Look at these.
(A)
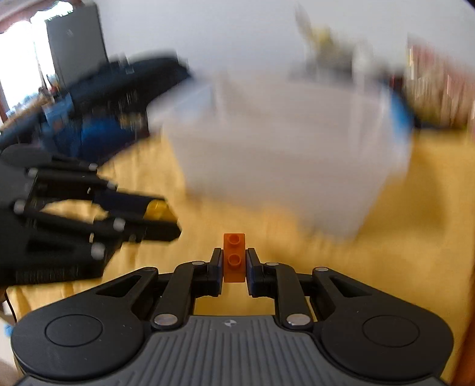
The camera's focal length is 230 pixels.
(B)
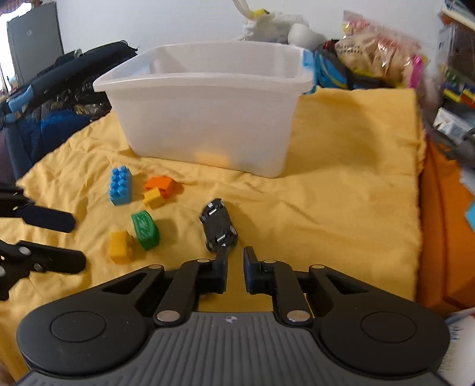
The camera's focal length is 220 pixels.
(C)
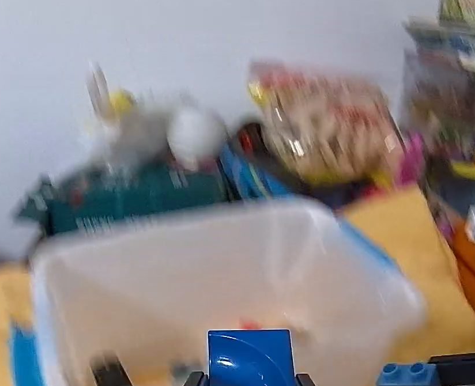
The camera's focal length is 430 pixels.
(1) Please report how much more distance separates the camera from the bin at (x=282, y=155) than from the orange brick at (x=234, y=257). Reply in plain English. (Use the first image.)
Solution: Taking the orange brick at (x=234, y=257) as the reference, the bin at (x=282, y=155) is farther away by 0.03 m.
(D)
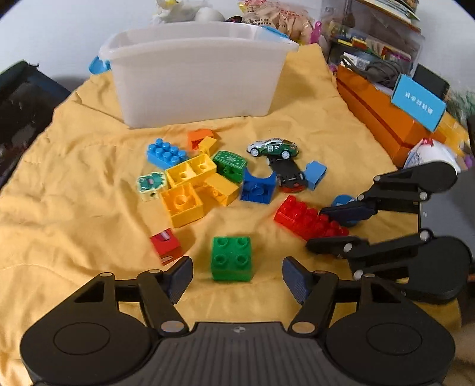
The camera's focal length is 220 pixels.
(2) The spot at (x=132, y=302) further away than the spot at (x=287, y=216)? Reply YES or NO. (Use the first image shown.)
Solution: NO.
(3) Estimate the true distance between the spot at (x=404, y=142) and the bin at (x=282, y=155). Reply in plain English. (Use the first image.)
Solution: Measured in 3D, the distance from the spot at (x=404, y=142) to the bin at (x=282, y=155) is 0.11 m.
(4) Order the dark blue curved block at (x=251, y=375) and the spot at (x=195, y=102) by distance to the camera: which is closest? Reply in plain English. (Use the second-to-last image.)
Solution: Of the two, the dark blue curved block at (x=251, y=375) and the spot at (x=195, y=102), the one nearest the camera is the dark blue curved block at (x=251, y=375).
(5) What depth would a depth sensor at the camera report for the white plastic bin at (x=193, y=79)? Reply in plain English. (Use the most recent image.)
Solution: The white plastic bin at (x=193, y=79) appears at a camera distance of 0.25 m.
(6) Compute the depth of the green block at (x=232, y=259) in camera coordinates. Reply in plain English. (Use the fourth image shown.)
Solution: Looking through the camera, the green block at (x=232, y=259) is about 0.16 m away.
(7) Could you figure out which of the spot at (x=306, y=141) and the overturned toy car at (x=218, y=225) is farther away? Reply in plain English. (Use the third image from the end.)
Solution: Ranking the spot at (x=306, y=141) and the overturned toy car at (x=218, y=225) by depth, the farther comes out as the spot at (x=306, y=141).
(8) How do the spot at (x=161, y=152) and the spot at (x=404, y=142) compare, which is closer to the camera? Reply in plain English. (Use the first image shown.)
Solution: Of the spot at (x=161, y=152) and the spot at (x=404, y=142), the one in front from the camera's view is the spot at (x=404, y=142).
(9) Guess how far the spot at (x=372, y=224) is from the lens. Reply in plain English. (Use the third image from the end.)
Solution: In camera coordinates, the spot at (x=372, y=224) has a depth of 0.21 m.
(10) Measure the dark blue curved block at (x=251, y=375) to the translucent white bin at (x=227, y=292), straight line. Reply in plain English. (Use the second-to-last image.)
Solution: Measured point to point, the dark blue curved block at (x=251, y=375) and the translucent white bin at (x=227, y=292) are 0.28 m apart.
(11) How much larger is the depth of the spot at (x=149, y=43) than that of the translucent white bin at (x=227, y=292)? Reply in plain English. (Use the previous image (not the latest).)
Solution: Compared with the translucent white bin at (x=227, y=292), the spot at (x=149, y=43) is farther from the lens by 0.27 m.
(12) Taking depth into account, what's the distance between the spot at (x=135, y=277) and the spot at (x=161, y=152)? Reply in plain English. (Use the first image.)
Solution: Going straight from the spot at (x=135, y=277) to the spot at (x=161, y=152) covers 0.35 m.
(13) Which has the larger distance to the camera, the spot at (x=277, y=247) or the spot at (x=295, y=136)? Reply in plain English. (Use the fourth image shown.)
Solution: Given the spot at (x=277, y=247) and the spot at (x=295, y=136), the farther one from the lens is the spot at (x=295, y=136).
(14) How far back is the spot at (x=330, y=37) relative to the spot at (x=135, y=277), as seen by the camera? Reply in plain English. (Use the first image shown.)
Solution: The depth of the spot at (x=330, y=37) exceeds that of the spot at (x=135, y=277) by 0.34 m.
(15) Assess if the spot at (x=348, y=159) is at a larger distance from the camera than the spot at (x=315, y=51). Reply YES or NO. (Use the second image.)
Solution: NO.
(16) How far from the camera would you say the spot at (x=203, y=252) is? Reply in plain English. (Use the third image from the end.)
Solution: The spot at (x=203, y=252) has a depth from the camera of 0.20 m.
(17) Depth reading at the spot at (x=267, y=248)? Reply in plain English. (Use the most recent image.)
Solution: The distance between the lens and the spot at (x=267, y=248) is 0.19 m.
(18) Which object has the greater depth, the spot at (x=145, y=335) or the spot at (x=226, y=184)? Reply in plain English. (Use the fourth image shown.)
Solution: When the spot at (x=145, y=335) and the spot at (x=226, y=184) are compared by camera distance, the farther is the spot at (x=226, y=184).
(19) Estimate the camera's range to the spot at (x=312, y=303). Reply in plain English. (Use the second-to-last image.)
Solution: The camera's distance to the spot at (x=312, y=303) comes out to 0.42 m.
